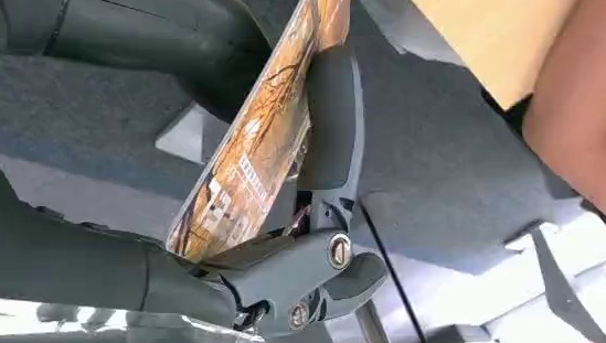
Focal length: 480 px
The distance between the lens and the surface at (557, 151) is 56 cm.
Seen from the camera, the surface at (368, 314) lies at a depth of 136 cm.
Of the surface at (569, 47) and the surface at (544, 142), the one sitting further away is the surface at (544, 142).
The camera is separated from the surface at (603, 117) by 51 cm.
Checking the surface at (538, 63) against the surface at (195, 137), the farther from the camera turns out to be the surface at (195, 137).
